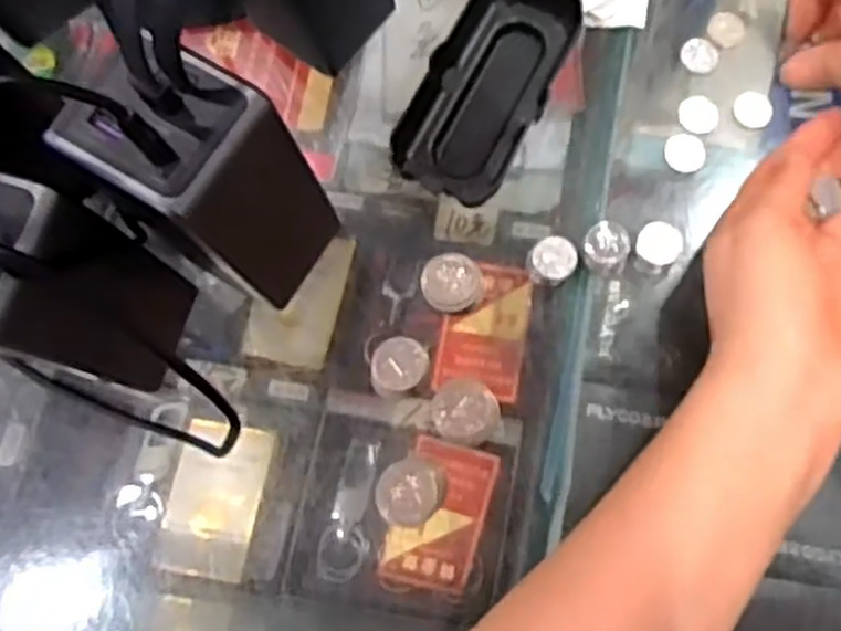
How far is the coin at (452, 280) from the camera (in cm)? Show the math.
Edges: (418, 283), (485, 283)
Physical span ≈ 2.8 cm
Apparent span = 485 - 418 = 67 px
Focal length ≈ 870 px
Distance from the camera = focal length · physical span / apparent span = 870 · 2.8 / 67 = 36.4 cm
